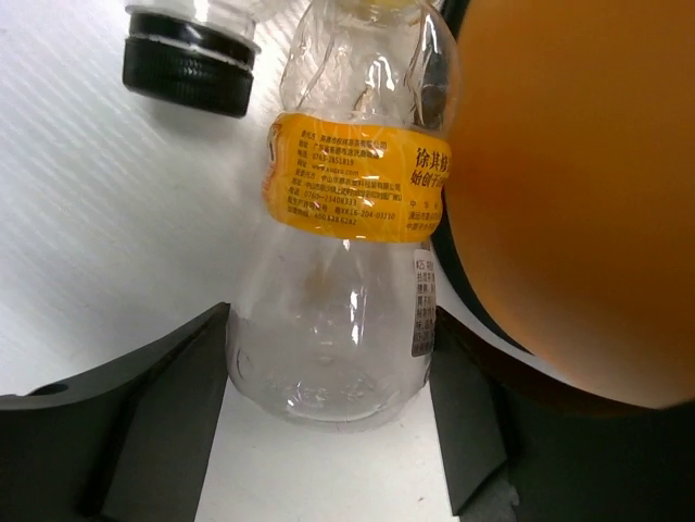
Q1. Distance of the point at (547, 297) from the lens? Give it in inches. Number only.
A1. 4.8

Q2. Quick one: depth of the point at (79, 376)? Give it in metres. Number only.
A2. 0.085

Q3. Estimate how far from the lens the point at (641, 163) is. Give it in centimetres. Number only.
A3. 7.9

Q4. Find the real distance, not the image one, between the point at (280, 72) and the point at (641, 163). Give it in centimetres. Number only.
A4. 11.2

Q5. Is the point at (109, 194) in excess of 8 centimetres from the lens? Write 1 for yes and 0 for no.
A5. 1

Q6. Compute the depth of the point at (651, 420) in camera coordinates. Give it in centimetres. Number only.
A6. 4.2

